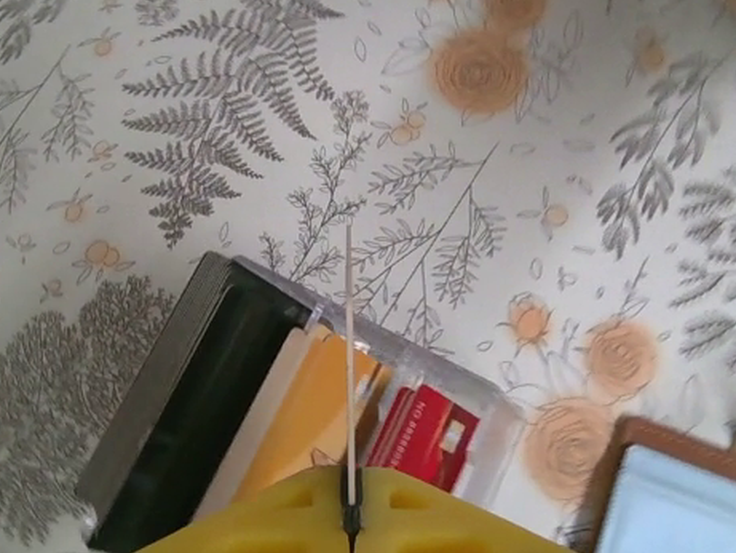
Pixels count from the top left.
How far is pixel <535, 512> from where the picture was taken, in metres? It's about 0.24 m away.
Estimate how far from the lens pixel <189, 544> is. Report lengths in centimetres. 7 cm from the camera.
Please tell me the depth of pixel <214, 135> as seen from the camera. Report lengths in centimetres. I'd estimate 29 cm.
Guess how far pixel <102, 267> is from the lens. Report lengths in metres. 0.28 m from the camera.
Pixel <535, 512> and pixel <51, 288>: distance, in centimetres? About 23 cm, straight-line.
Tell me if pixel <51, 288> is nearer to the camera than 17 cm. Nope
